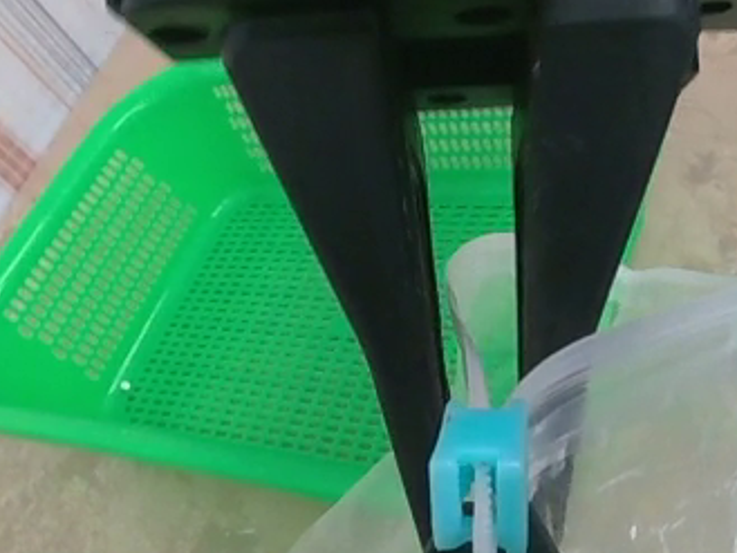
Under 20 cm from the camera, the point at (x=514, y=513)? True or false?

true

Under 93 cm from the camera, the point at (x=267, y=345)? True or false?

true

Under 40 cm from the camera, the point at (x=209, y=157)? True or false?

false

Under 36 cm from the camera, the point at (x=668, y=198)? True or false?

false

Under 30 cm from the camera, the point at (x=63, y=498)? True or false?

false

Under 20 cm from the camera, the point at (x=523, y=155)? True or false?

true

